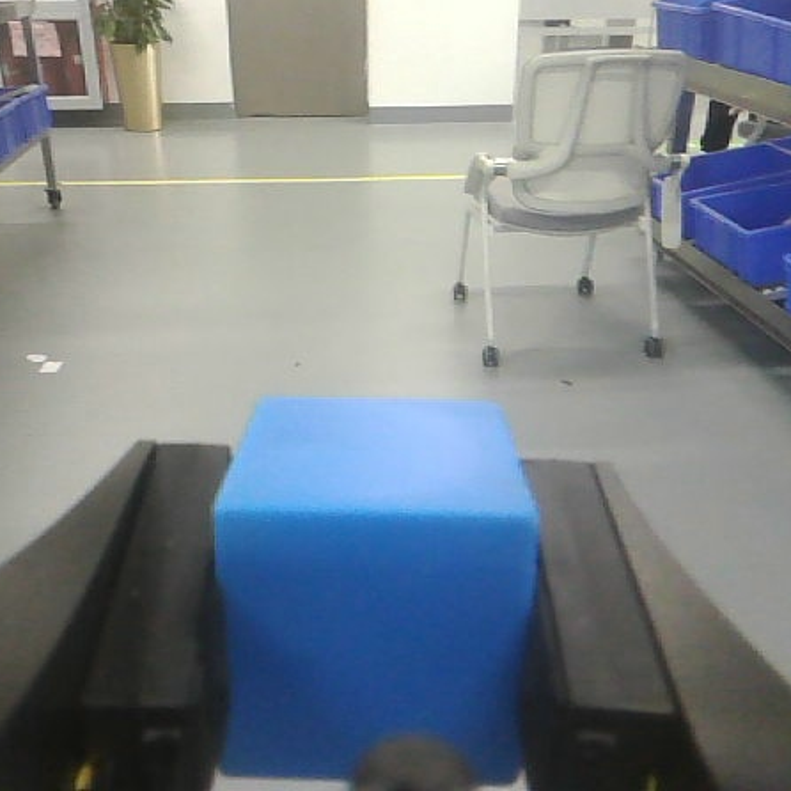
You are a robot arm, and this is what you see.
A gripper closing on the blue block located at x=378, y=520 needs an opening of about 3.2 cm.
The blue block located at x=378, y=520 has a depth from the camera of 8.9 cm.
